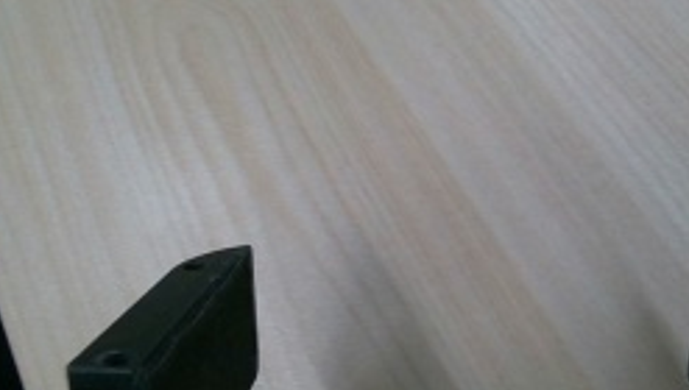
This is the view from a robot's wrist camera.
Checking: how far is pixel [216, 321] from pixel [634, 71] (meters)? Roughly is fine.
Just about 0.10 m.
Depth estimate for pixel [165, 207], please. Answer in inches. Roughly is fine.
Around 6 in.
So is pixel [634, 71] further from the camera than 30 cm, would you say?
no
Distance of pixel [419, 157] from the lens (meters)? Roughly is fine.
It's about 0.13 m away.
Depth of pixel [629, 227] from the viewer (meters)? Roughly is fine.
The camera is 0.12 m from pixel [629, 227].
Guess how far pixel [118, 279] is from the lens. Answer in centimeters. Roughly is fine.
It's about 15 cm away.
